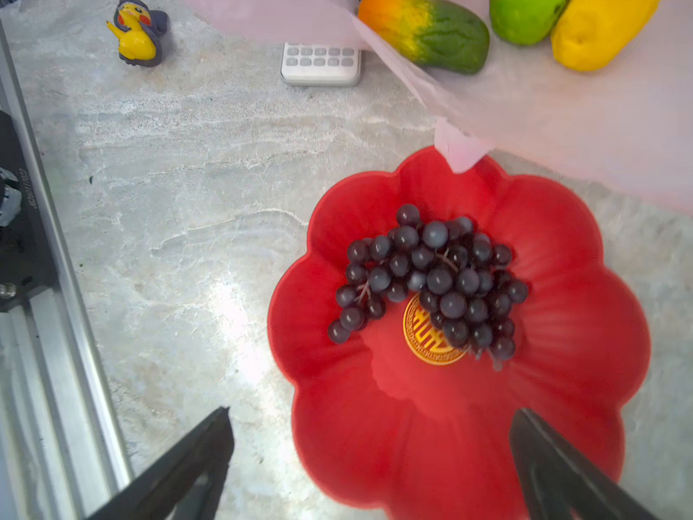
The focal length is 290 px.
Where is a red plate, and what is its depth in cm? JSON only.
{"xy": [402, 424], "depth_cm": 22.9}
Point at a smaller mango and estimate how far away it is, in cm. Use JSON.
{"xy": [600, 22], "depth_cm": 24.7}
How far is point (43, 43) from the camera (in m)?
0.335
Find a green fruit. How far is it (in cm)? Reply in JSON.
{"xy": [524, 15], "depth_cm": 26.6}
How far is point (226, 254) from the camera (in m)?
0.273
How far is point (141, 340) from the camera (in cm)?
26.1
